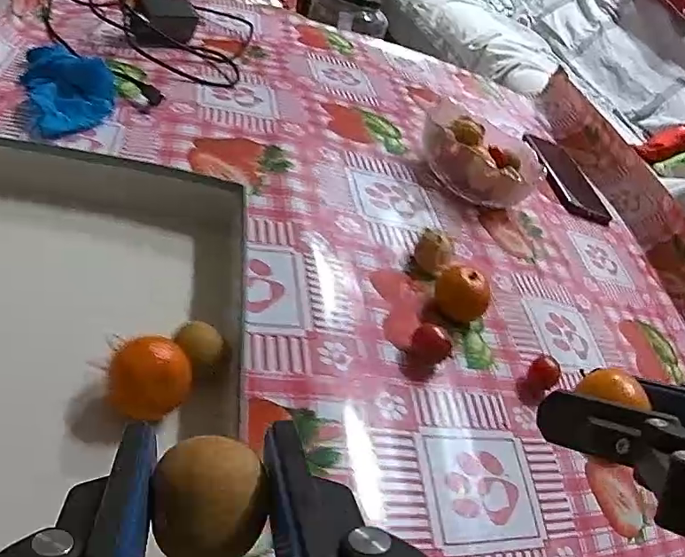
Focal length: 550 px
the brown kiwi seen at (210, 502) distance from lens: 9.3 centimeters
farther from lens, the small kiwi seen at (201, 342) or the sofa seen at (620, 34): The sofa
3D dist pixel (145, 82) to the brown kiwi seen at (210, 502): 43.9 centimeters
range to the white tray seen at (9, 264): 24.8 centimeters
